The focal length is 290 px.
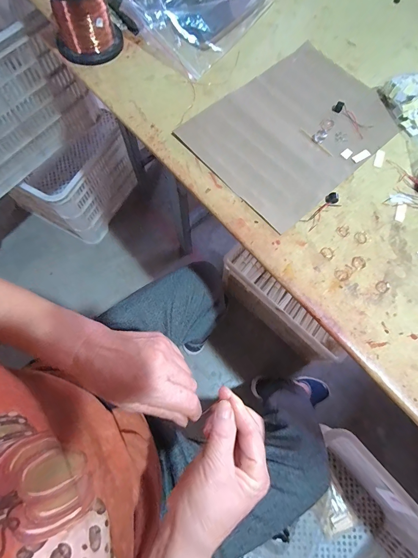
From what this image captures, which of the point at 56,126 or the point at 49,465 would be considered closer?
the point at 49,465

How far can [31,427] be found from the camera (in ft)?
0.817

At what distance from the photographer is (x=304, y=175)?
385mm

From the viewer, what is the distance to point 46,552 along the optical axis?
0.206m

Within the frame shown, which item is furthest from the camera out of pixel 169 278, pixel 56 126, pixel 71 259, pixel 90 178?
pixel 71 259

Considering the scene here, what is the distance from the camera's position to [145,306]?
0.532 meters

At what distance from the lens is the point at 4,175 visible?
0.776 meters

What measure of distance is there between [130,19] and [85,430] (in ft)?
1.913

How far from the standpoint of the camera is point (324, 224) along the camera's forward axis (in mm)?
366

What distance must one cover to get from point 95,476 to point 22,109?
825mm

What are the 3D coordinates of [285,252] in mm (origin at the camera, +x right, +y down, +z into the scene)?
(92, -32, 349)

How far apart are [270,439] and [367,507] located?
0.628m

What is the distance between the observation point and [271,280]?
0.950m

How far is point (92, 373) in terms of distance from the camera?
0.873 feet

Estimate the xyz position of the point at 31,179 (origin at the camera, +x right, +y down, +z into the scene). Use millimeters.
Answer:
(-723, -403, 1182)

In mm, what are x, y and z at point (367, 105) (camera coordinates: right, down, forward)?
(232, -252, 424)

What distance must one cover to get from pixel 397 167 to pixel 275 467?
507 millimetres

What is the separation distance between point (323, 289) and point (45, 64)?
84.5 cm

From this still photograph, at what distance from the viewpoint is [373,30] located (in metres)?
0.485

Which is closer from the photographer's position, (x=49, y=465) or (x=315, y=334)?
(x=49, y=465)

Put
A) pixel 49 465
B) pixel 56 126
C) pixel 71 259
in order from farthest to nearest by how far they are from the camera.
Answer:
pixel 71 259 → pixel 56 126 → pixel 49 465

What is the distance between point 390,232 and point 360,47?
0.335 meters

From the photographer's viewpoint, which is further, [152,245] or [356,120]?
[152,245]
